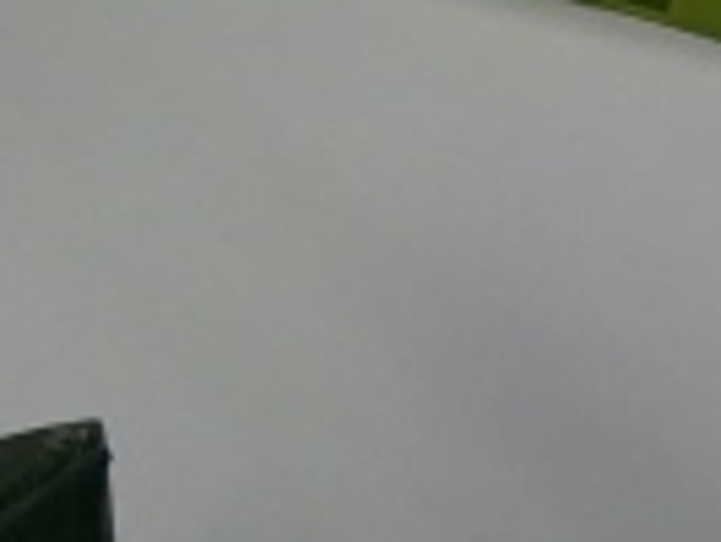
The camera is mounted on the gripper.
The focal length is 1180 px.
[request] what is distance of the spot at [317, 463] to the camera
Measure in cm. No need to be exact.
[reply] About 15 centimetres.
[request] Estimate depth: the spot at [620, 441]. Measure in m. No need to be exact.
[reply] About 0.15 metres.
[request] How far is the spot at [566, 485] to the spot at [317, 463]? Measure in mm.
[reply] About 32 millimetres.
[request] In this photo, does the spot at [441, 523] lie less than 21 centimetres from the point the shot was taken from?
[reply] Yes.
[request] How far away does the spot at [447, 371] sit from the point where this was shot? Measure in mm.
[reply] About 157 millimetres.
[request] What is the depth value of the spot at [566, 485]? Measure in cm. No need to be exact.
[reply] About 14 centimetres.
